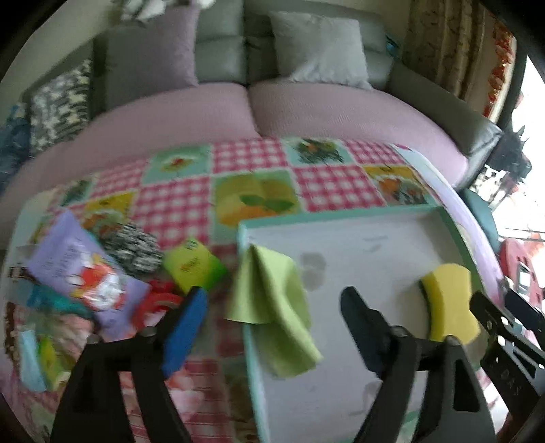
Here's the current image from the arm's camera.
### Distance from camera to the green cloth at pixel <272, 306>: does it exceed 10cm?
yep

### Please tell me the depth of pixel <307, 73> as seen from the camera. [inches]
23.2in

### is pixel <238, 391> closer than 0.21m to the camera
yep

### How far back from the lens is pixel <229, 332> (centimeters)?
17.9cm

